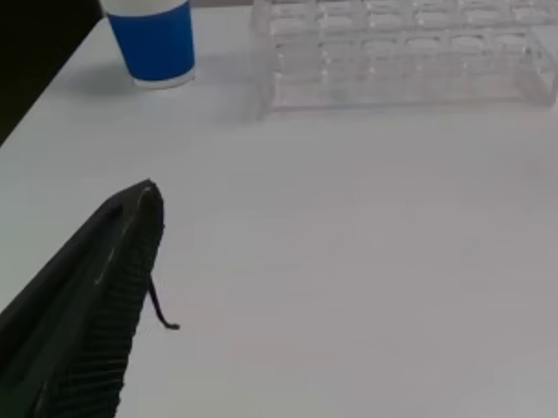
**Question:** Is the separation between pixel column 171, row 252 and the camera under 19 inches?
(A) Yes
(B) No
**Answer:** A

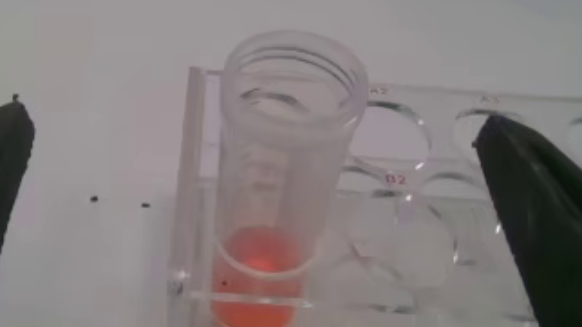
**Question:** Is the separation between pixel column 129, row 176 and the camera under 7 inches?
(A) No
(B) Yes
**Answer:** A

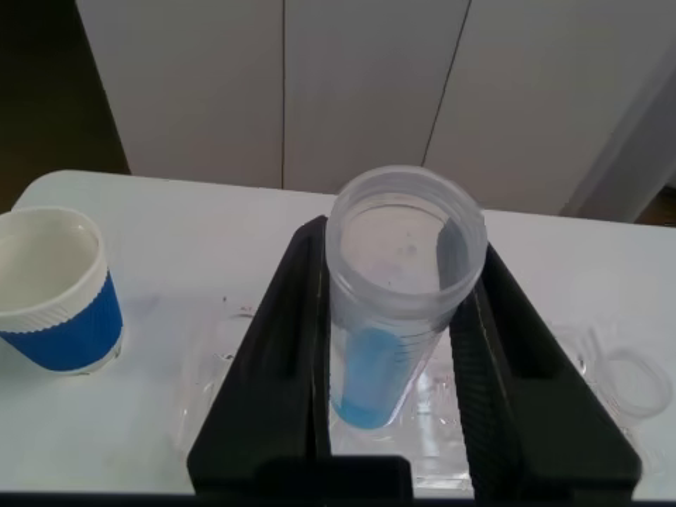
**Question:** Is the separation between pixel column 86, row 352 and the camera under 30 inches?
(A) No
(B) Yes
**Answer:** B

